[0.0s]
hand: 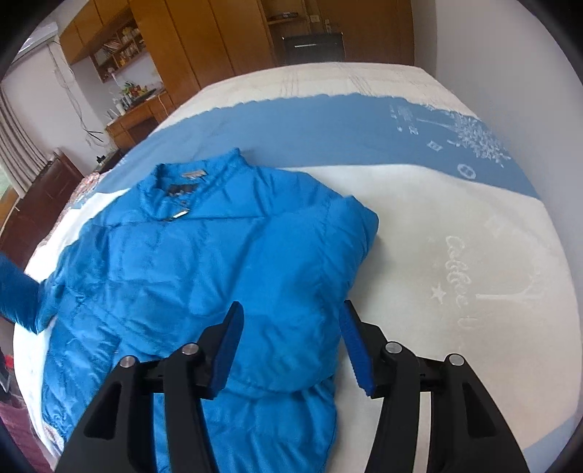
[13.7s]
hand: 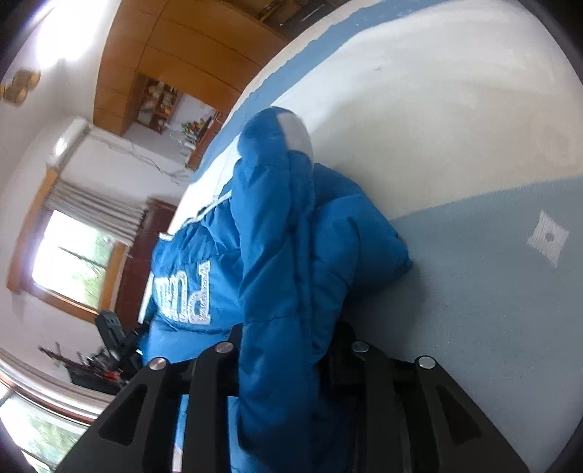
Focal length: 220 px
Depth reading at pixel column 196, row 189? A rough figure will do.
It's 614 mm away.
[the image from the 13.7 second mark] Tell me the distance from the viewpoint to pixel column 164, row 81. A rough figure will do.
Approximately 1556 mm.
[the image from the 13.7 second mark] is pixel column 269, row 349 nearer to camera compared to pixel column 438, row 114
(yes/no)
Yes
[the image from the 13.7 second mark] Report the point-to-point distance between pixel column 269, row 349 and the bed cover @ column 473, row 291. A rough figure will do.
Roughly 78 mm.
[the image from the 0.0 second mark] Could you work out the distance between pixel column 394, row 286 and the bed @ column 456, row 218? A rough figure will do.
My estimate is 113 mm.
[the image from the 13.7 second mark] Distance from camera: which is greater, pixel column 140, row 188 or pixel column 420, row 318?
Looks like pixel column 140, row 188.
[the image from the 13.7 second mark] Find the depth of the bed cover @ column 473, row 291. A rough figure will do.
62 mm from the camera.
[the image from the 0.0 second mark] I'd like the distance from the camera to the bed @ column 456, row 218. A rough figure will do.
Maybe 192 mm.
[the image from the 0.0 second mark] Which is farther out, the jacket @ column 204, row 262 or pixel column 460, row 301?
The jacket @ column 204, row 262 is more distant.
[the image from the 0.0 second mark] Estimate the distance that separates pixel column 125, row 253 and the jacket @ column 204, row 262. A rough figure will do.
It's about 133 mm.
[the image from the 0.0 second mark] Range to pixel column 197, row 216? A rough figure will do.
It's about 245 mm away.
